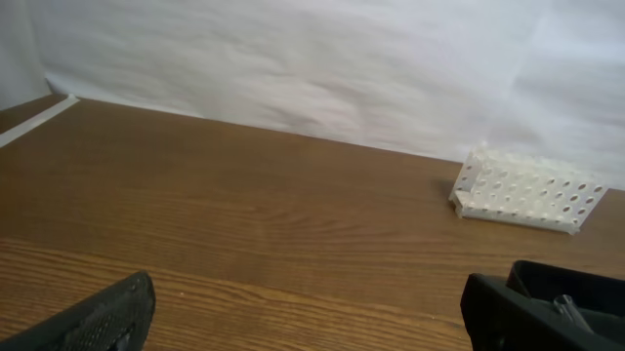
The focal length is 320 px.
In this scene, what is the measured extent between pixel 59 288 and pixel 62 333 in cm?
27.7

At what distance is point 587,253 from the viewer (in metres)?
0.428

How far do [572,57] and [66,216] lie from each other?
776mm

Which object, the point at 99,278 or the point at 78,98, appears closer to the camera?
the point at 99,278

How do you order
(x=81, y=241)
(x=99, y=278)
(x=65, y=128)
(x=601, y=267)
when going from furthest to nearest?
(x=65, y=128)
(x=601, y=267)
(x=81, y=241)
(x=99, y=278)

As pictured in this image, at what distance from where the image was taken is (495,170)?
433mm

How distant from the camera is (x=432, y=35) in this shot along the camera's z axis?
53.0 cm

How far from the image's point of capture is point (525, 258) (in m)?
0.402

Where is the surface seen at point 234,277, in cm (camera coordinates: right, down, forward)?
(-7.0, 10.0, 31.4)

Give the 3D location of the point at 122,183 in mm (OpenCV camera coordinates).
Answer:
(-244, 10, 420)

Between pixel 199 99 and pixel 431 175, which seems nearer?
pixel 431 175

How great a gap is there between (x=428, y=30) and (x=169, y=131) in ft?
1.586

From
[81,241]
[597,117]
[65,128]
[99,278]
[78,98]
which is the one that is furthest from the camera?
[78,98]

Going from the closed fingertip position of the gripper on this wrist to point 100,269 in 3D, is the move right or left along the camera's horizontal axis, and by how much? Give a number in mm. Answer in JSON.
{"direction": "left", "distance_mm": 196}

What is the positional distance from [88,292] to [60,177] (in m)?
0.213

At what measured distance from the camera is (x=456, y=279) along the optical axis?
35.4cm

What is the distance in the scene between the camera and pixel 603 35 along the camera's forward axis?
50.7 centimetres

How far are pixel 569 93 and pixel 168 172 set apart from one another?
686mm

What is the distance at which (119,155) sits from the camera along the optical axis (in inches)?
18.90

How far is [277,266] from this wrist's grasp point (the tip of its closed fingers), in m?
0.247

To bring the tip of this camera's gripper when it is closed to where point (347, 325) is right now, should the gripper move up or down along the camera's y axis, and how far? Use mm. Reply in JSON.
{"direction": "down", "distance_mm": 99}

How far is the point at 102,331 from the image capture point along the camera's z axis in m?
0.077

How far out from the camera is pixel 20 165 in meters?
0.423

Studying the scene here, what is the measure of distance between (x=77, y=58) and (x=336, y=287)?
25.97 inches

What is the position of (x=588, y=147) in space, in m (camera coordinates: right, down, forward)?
(0.537, -0.055, 0.595)

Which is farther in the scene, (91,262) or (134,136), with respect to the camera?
(134,136)

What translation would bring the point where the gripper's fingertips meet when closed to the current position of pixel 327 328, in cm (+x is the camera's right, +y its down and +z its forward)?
(1.9, 9.9, 18.4)
